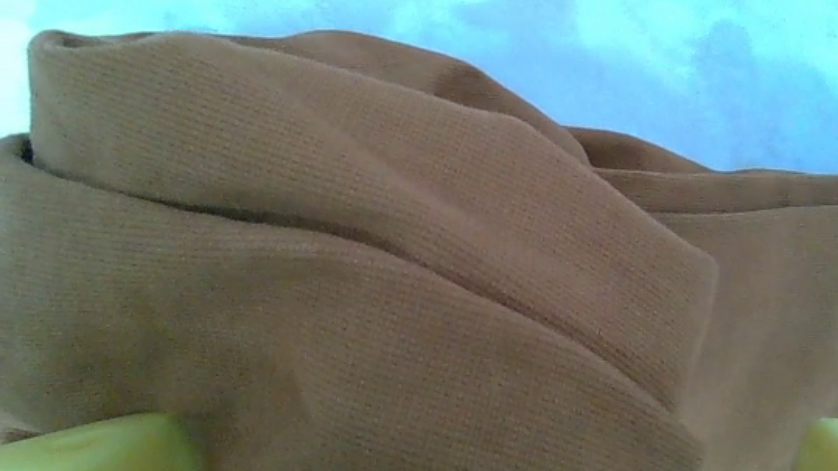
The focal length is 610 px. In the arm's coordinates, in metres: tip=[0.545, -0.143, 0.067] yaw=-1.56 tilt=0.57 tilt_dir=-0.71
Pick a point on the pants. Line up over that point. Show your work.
Pants: at (468, 358)
Spot straight below the gripper: (492, 444)
Offset right in the picture ≈ -0.008 m
Offset up in the picture ≈ 0.016 m
Picture right, in the arm's axes = (cos(yaw), sin(yaw)) = (cos(-1.56), sin(-1.56)) = (0.011, -1.000)
Picture up, in the arm's axes = (-sin(yaw), cos(yaw)) = (1.000, 0.011)
Move = offset right * picture right + offset up * picture up = -0.008 * (0.011, -1.000) + 0.016 * (1.000, 0.011) = (0.016, 0.008) m
Target = tip + move = (0.545, -0.143) + (0.016, 0.008) = (0.561, -0.135) m
Length of the move = sqrt(0.016^2 + 0.008^2) = 0.018 m
Lined up to begin with (within 0.02 m)? 0.018 < 0.02, so yes
